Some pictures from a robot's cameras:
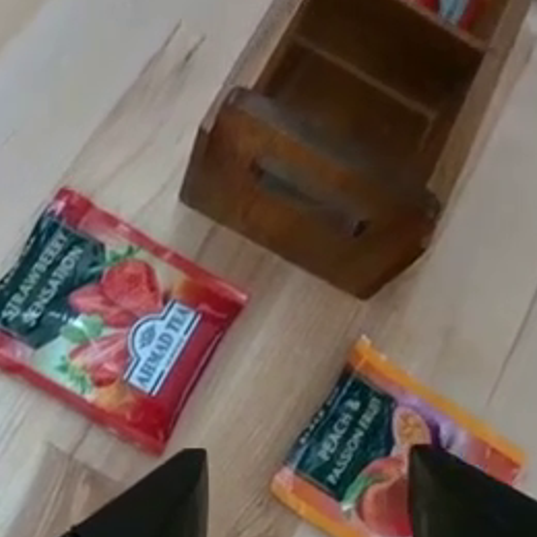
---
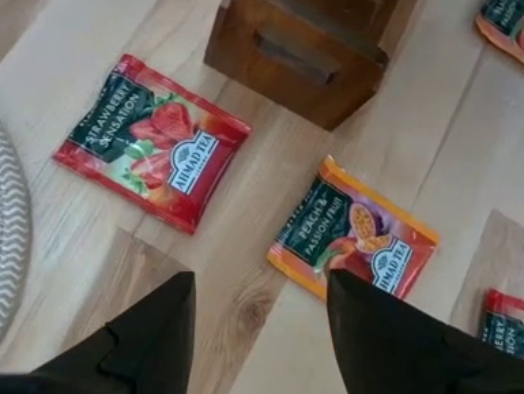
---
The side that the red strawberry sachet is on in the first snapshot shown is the left.
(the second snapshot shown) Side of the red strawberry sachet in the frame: left.
